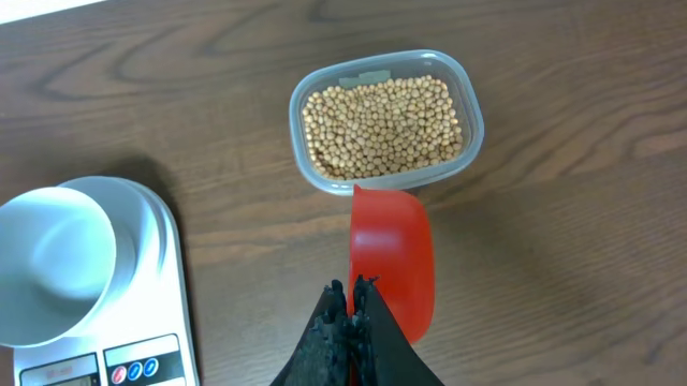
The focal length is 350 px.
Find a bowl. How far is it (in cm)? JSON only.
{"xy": [421, 62], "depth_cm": 31.4}
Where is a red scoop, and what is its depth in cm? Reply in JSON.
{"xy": [392, 255], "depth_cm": 10.7}
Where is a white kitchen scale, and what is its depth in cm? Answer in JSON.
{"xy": [130, 350], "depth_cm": 30.4}
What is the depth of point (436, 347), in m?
0.314
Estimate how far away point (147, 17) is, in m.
0.418
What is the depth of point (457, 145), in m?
0.307
